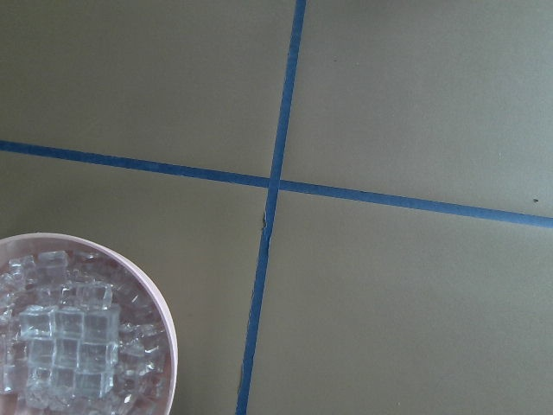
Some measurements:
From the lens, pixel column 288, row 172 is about 40.0 cm away.
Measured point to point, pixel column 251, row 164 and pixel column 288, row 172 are 3.8 cm apart.
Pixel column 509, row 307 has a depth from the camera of 39.6 cm.
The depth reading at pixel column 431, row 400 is 39.1 cm.
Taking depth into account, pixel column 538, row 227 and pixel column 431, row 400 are 20.2 cm apart.
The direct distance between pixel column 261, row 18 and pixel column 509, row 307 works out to 38.2 cm.
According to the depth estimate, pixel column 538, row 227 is 39.9 cm from the camera.
